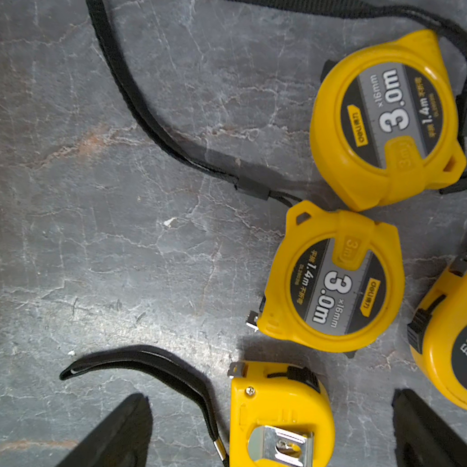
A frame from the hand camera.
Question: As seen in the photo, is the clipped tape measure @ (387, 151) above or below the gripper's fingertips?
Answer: above

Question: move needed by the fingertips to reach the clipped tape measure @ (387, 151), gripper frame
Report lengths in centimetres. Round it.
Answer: right 5 cm, up 7 cm, forward 6 cm

